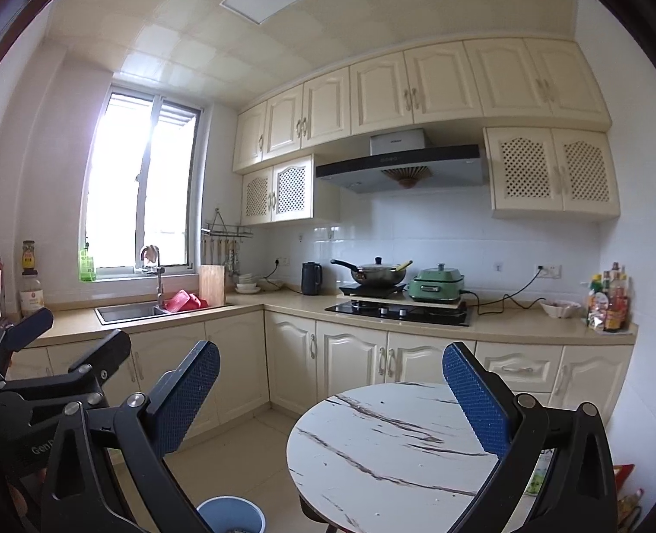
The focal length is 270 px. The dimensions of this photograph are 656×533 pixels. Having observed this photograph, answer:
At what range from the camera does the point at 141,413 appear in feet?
0.21

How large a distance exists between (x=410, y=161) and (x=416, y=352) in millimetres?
823

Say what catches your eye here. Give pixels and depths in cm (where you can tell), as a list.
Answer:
- beige counter (505,323): 95.8 cm
- kettle (311,279): 180.3 cm
- green pot (436,284): 105.8 cm
- sink (129,311): 113.6 cm
- light blue bin (233,522)
- round marble table (401,459): 38.5 cm

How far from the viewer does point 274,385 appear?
1.52 meters

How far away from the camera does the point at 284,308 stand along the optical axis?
141.7 centimetres

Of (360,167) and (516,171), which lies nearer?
(516,171)

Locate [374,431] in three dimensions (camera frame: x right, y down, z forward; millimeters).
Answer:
(98, 349, 485)

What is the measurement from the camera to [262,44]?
1.13 meters

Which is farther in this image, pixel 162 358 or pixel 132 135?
pixel 132 135

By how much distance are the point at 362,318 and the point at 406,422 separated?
672 millimetres

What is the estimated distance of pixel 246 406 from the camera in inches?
54.62

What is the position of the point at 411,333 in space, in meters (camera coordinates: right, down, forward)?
(0.341, 0.273, 1.034)

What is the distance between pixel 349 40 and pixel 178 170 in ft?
4.78

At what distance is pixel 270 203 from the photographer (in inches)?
71.70

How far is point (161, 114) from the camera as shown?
1.49 meters

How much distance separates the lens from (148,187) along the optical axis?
1476mm

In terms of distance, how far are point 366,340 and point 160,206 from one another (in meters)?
1.58

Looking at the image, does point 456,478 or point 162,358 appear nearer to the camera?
point 456,478
